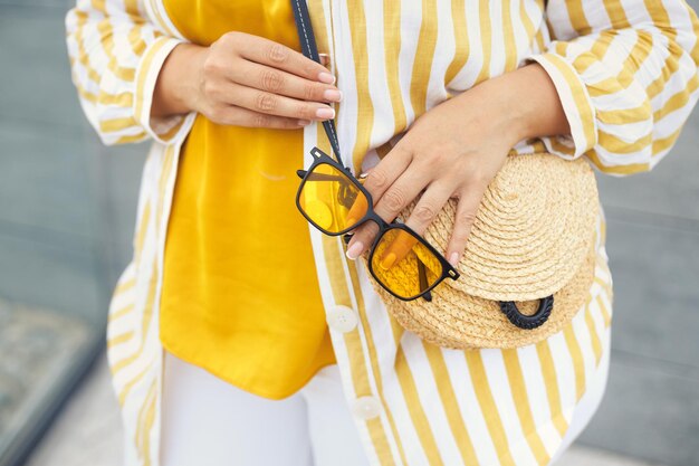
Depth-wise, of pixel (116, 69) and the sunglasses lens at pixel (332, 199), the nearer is the sunglasses lens at pixel (332, 199).
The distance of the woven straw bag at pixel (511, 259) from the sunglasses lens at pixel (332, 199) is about 0.15 meters.
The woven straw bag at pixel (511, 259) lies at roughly 0.76 meters from the camera.
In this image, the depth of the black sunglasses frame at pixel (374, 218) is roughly 0.72 meters.
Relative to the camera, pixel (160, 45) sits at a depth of 0.86 meters.
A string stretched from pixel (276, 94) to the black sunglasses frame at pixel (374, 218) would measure 0.13 meters.
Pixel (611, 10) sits 0.82 meters from the camera.
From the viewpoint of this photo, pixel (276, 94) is 0.77 meters away.
